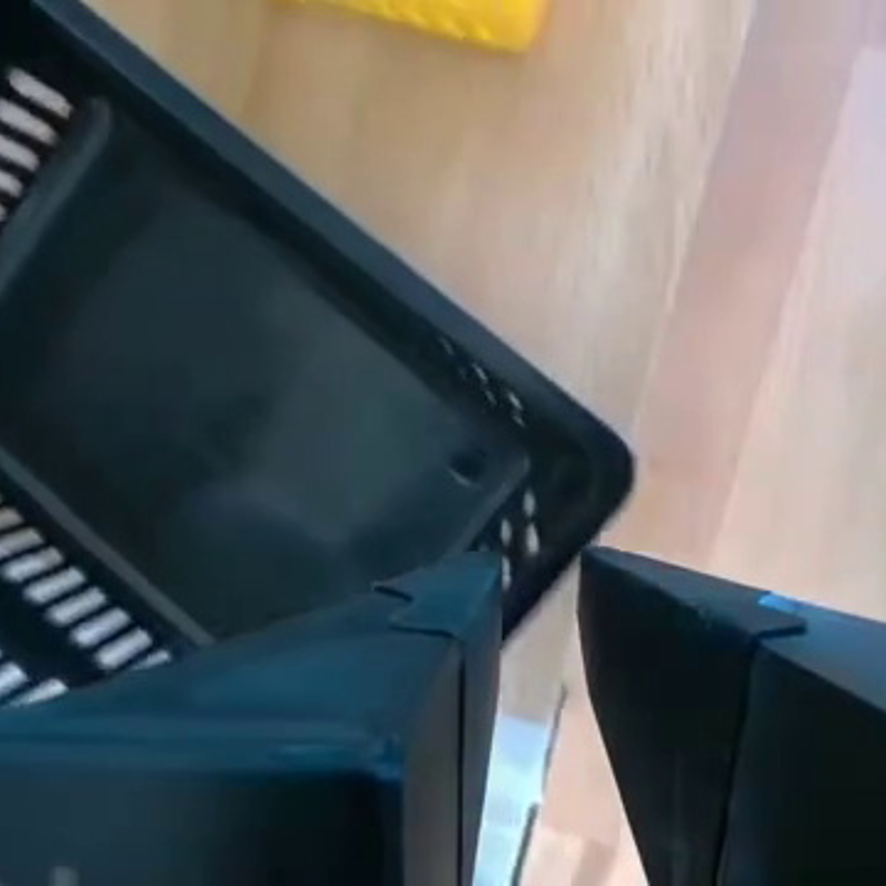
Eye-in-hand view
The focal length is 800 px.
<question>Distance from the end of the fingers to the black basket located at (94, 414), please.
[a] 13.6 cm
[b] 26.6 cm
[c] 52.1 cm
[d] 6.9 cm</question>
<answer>a</answer>
